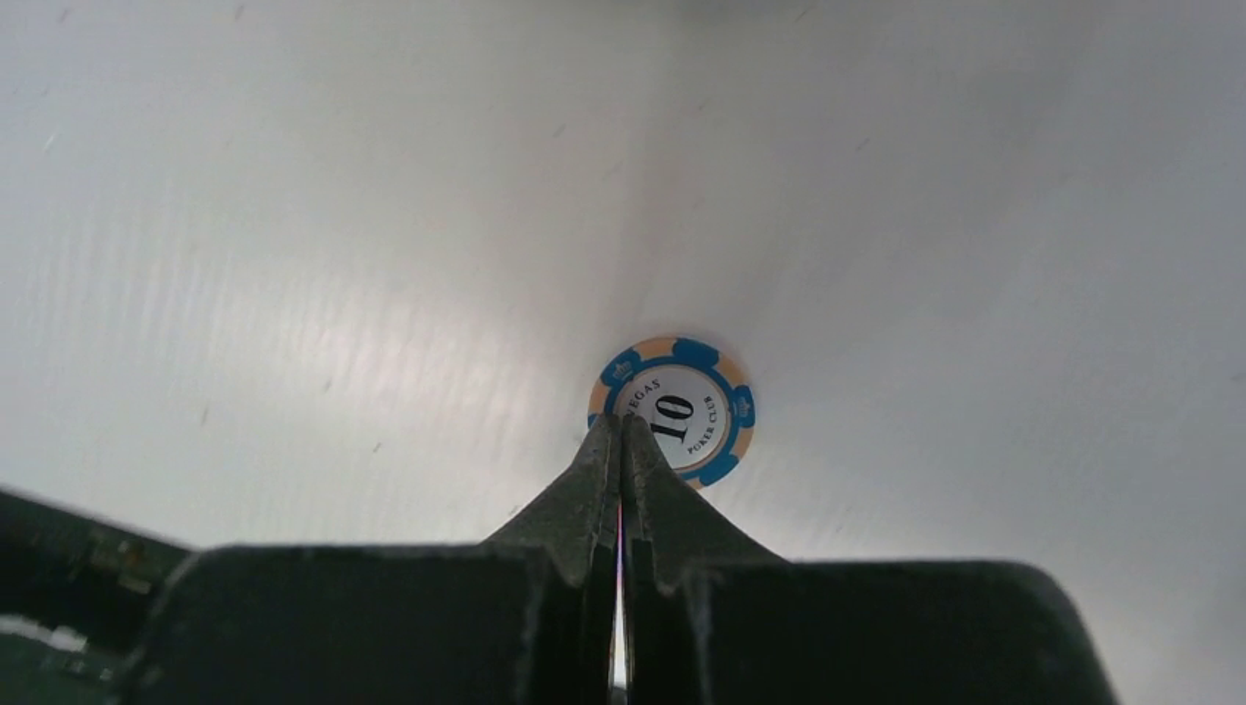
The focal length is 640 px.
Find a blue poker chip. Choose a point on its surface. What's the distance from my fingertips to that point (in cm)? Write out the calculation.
Where the fingertips would meet: at (621, 425), depth ≈ 14.9 cm
Blue poker chip: at (672, 382), depth ≈ 15.1 cm
Ahead = object depth - fingertip depth = 15.1 - 14.9 = 0.2 cm
Right of the fingertips ≈ 1.2 cm
Down from the fingertips ≈ -1.0 cm
Total distance = √(ahead² + right² + down²) = √(0.2² + 1.2² + (-1.0)²) = 1.6 cm
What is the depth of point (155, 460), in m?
0.164
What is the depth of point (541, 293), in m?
0.147
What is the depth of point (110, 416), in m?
0.160
